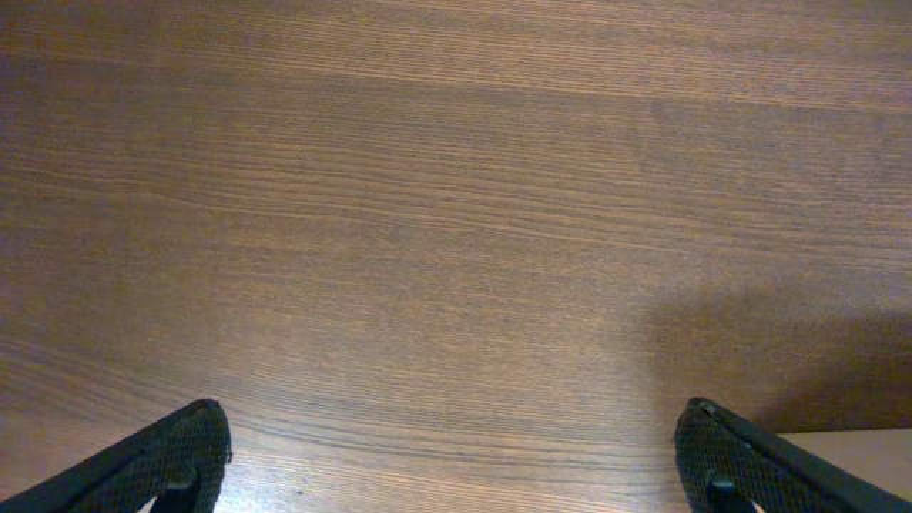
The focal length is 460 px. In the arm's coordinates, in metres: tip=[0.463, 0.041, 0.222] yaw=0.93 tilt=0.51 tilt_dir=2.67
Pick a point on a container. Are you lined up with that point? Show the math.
Container: pixel (855, 452)
Spot straight below the gripper: (486, 321)
Error right in the image ≈ 0.244 m
Error up in the image ≈ -0.081 m
Image right, in the arm's axes = (cos(yaw), sin(yaw)) = (cos(0.93), sin(0.93)) = (0.598, 0.802)
Image up, in the arm's axes = (-sin(yaw), cos(yaw)) = (-0.802, 0.598)
Move = error right × image right + error up × image up = 0.244 × (0.598, 0.802) + (-0.081) × (-0.802, 0.598) = (0.211, 0.147) m
Goal = tip + move = (0.463, 0.041) + (0.211, 0.147) = (0.674, 0.188) m
Distance to move = √(0.211² + 0.147²) = 0.257 m
Lined up (within 0.02 m)? 0.257 ≥ 0.02, so no
